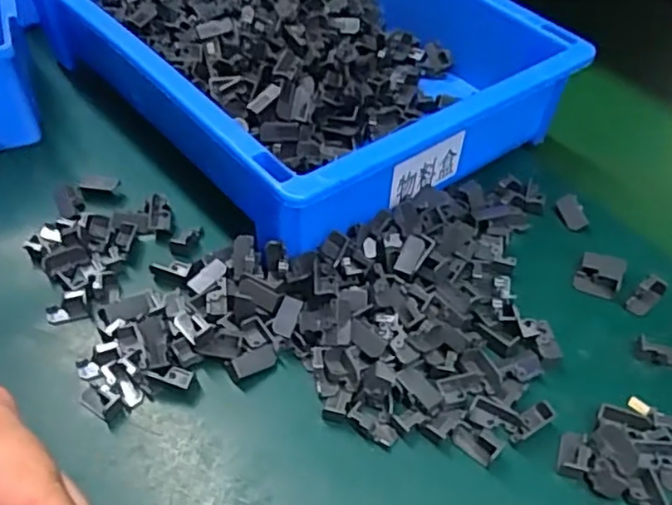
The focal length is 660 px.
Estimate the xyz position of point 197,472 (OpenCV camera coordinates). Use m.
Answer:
(-0.060, 0.095, 0.274)

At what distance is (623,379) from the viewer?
305 mm

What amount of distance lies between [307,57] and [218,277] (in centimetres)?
14.8

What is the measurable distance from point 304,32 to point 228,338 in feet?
0.640

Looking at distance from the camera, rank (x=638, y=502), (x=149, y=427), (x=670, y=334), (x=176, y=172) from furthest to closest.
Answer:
(x=176, y=172)
(x=670, y=334)
(x=149, y=427)
(x=638, y=502)

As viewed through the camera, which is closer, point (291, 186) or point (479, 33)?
point (291, 186)

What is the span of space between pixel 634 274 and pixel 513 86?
0.115 m

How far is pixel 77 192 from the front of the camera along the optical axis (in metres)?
0.377

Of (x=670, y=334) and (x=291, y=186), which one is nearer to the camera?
(x=291, y=186)

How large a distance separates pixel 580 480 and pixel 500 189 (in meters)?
0.175

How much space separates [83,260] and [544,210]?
0.256 m

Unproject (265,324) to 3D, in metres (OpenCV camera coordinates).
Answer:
(-0.034, 0.035, 0.314)

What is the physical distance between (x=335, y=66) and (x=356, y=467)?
22.9 cm

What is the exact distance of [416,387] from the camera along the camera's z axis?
11.40 inches

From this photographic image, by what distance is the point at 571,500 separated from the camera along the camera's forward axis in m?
0.262

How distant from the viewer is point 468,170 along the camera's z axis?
0.387 meters

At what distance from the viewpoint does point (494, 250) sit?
0.349 m

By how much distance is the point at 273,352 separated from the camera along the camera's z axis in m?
0.308

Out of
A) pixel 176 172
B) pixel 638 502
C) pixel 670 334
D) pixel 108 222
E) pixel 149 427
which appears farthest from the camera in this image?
pixel 176 172

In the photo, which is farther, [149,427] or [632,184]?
[632,184]

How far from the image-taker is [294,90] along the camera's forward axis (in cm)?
38.9

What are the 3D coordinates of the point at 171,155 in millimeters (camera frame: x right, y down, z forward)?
(-99, -56, 403)

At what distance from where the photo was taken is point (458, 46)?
17.71 inches
